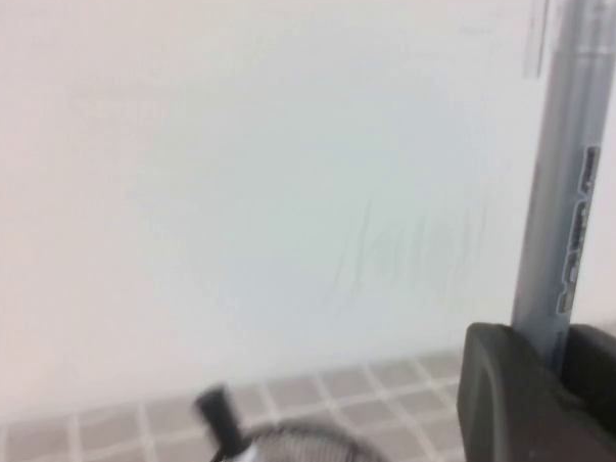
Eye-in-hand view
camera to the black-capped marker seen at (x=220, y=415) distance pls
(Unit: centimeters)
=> Somewhere near 29.2 centimetres.
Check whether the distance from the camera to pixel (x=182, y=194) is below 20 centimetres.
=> no
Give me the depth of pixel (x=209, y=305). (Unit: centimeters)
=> The camera is 47.5 centimetres from pixel (x=209, y=305).
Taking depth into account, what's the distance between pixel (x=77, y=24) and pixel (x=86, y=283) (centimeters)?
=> Looks like 17.1 centimetres.
